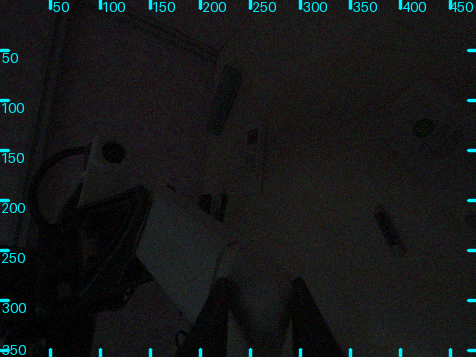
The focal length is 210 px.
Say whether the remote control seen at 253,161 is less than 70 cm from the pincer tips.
yes
